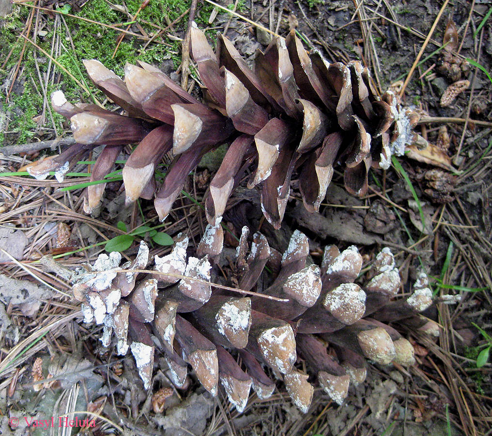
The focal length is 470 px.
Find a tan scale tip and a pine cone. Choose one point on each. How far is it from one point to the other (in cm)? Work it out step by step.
Tan scale tip: at (278, 347), depth ≈ 13.6 cm
Pine cone: at (243, 118), depth ≈ 14.4 cm
Gap across the image ≈ 6.9 cm
Depth gap = 14.4 − 13.6 = 0.8 cm
Distance = √(gap across the image² + depth gap²) = √(6.9² + 0.8²) = 6.9 cm
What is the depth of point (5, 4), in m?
0.18
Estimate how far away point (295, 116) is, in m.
0.15
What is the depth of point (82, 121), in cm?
13.4
